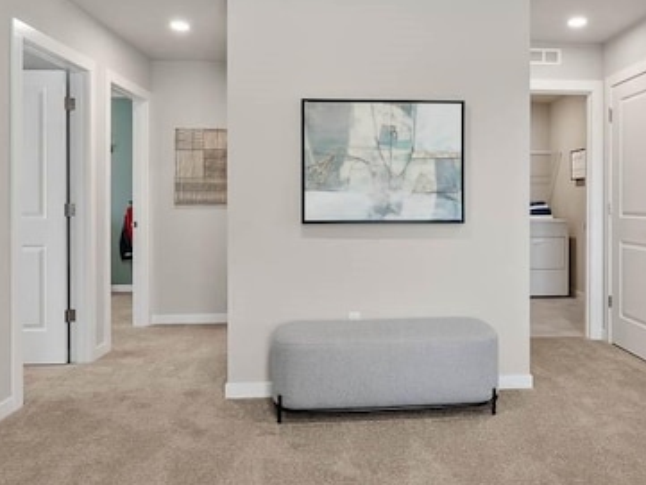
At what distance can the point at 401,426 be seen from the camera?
10.1 ft

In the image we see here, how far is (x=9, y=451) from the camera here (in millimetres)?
2958

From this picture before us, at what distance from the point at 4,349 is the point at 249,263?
132 centimetres

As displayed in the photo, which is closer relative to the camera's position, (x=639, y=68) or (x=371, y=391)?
(x=371, y=391)

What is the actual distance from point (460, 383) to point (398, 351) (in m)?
0.37

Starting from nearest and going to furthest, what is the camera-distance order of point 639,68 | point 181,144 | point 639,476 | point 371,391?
point 639,476 < point 371,391 < point 639,68 < point 181,144

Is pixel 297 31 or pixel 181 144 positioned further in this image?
pixel 181 144

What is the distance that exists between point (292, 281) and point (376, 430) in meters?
0.97

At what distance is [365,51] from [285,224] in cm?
111

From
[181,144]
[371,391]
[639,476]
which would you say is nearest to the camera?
[639,476]

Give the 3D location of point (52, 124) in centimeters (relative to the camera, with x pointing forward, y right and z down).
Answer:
(430, -183, -82)

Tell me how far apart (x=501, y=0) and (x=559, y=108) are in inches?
154

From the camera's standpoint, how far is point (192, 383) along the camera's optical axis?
392 cm

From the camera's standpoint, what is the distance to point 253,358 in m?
3.57

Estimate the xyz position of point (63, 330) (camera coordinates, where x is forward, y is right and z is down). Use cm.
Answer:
(447, -179, 60)

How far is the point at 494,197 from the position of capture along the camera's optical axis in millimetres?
3518

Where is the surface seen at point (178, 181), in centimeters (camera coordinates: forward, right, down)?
(574, -132, -57)

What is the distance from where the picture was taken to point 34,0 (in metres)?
3.58

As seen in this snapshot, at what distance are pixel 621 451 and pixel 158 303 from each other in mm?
4218

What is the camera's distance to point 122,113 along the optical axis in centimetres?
760

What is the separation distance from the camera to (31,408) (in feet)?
11.6

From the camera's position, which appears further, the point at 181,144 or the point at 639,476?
the point at 181,144

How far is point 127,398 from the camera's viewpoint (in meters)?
3.68
